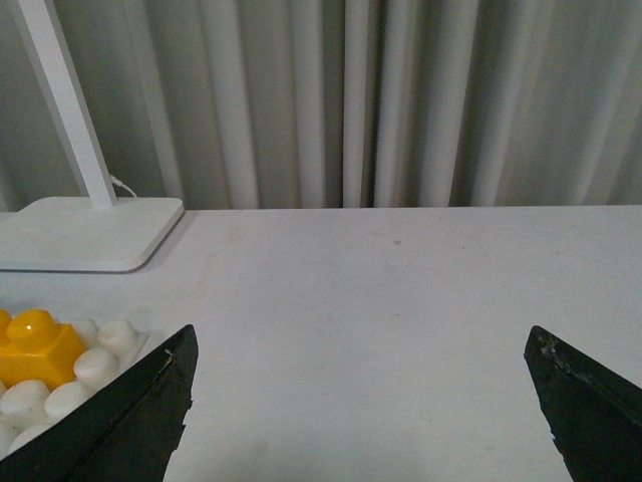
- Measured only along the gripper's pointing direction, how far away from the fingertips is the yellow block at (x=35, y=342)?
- 4.4 inches
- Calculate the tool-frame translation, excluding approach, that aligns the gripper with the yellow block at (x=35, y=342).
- left by 7.5 inches, down by 4.4 inches
